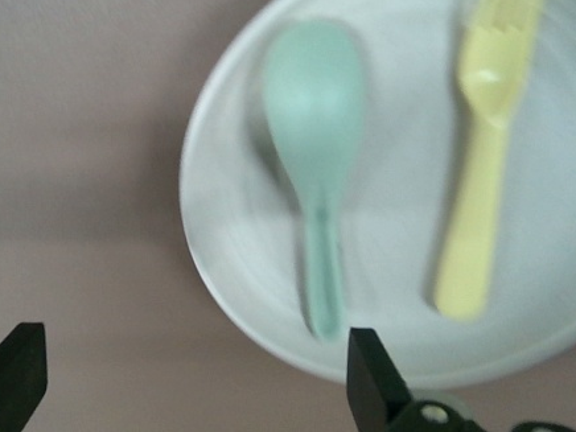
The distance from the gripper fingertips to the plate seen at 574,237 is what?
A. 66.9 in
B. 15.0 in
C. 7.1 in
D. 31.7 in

C

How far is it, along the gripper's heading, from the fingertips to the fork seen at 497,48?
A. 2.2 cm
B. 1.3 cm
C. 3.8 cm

C

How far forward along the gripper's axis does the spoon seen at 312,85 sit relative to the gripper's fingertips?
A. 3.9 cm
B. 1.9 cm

A

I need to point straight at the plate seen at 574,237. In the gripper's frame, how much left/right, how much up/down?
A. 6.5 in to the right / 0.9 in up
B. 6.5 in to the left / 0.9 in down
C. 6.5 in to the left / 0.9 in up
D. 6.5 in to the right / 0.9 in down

A

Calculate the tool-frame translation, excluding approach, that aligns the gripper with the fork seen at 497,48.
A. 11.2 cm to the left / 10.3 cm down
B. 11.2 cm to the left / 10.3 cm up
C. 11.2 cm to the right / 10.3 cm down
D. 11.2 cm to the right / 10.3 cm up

D

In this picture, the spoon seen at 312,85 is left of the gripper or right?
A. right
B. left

A

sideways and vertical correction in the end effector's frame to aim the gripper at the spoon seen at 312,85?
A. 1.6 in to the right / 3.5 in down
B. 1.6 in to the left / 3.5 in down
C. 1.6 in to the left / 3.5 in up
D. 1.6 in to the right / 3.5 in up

D

